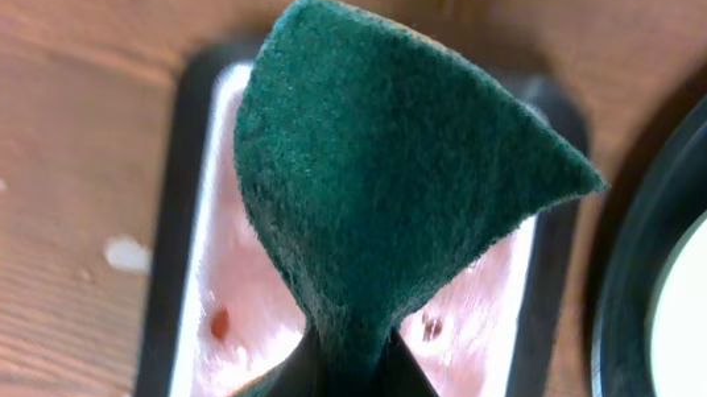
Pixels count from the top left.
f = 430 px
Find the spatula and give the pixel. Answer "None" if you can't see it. None
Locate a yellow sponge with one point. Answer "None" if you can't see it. None
